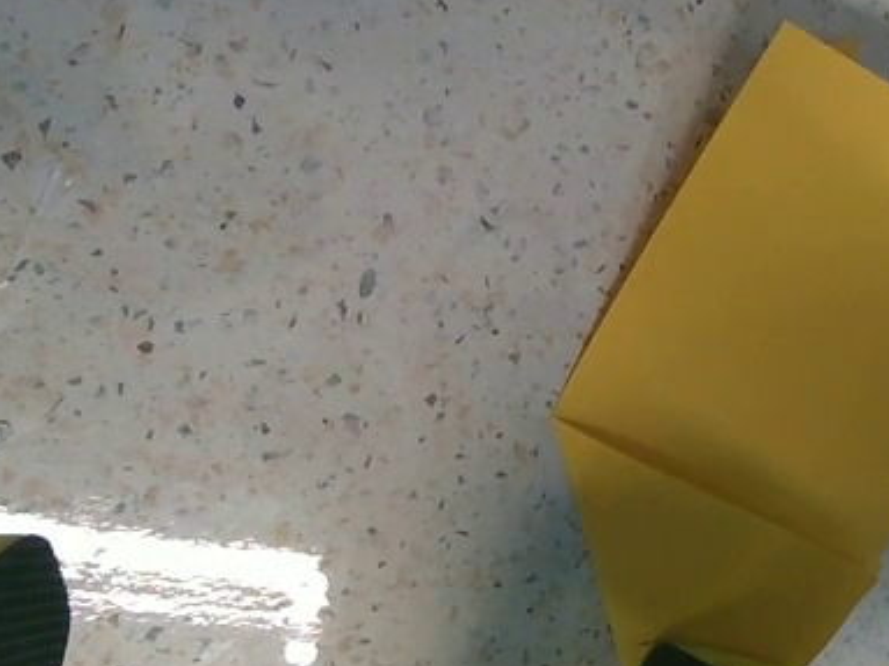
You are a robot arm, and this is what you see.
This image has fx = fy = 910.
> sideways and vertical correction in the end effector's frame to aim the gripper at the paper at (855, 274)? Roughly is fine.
right: 83 mm, down: 23 mm
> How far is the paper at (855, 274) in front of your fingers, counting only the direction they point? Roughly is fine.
111 mm
